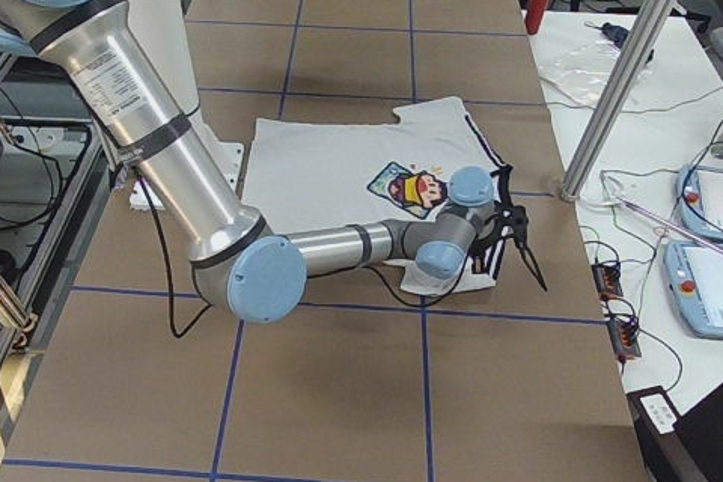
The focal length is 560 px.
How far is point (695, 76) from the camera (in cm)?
196.5
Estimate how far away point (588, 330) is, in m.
1.21
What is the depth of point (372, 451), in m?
1.05
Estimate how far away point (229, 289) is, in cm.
70.5
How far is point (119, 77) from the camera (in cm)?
59.5
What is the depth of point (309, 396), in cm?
111.6
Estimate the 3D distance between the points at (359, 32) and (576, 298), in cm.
124.8
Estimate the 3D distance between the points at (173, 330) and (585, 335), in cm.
88.7
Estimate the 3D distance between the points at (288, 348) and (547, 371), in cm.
54.2
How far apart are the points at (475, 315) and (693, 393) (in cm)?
51.9
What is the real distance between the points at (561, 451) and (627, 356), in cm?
37.2
